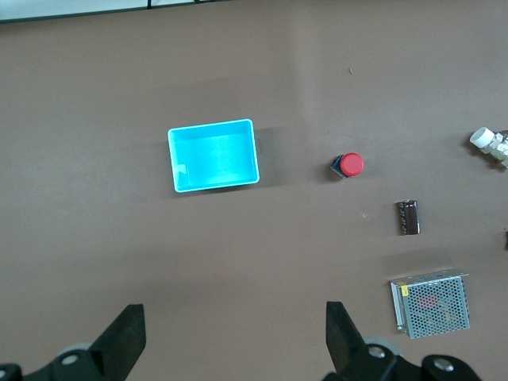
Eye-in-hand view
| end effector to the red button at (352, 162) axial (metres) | 0.352 |
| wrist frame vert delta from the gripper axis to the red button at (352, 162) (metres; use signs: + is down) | -0.084 |
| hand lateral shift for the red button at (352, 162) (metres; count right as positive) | +0.167 |
